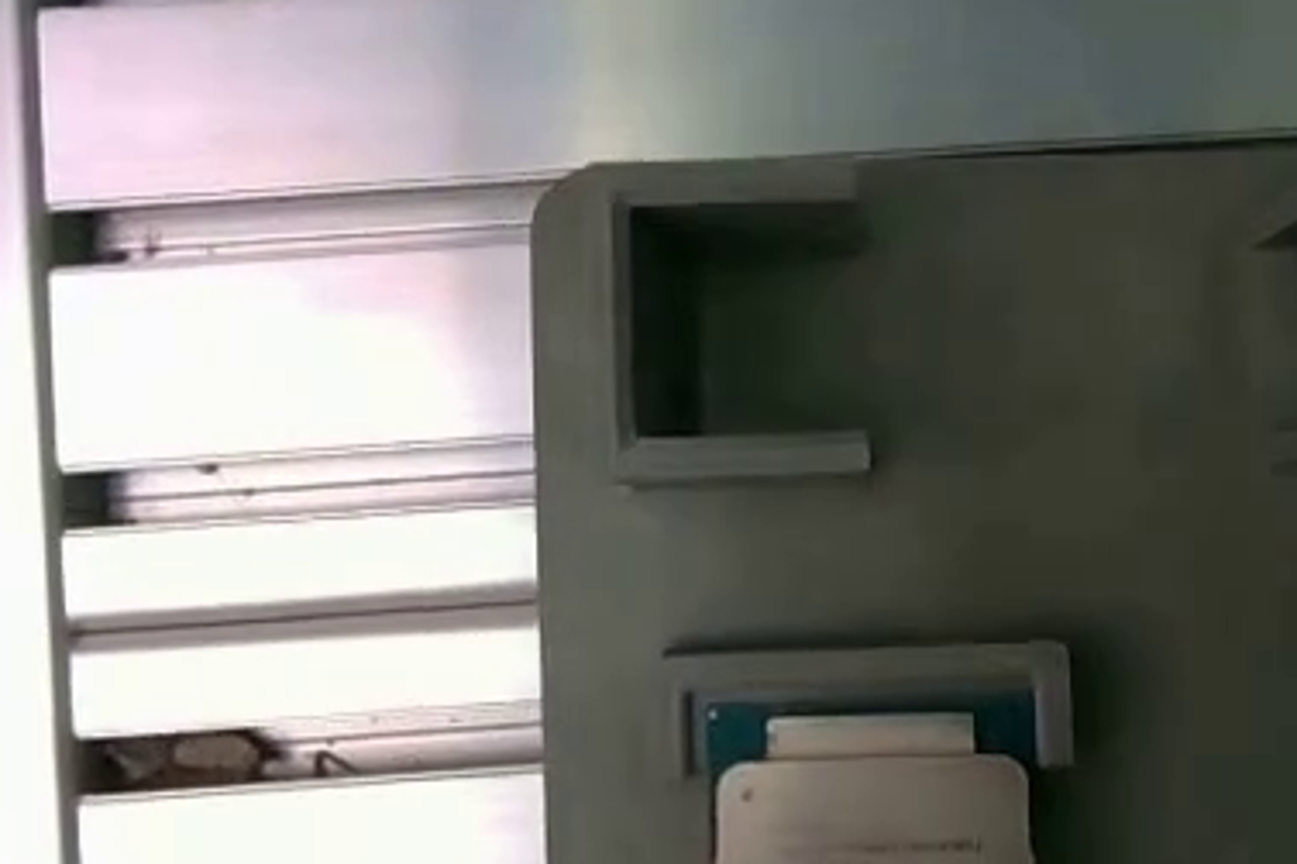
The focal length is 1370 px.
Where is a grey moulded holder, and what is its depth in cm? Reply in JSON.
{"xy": [720, 253], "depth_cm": 19.6}
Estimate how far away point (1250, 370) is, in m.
0.204
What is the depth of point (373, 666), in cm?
20.5
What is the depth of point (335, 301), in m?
0.206
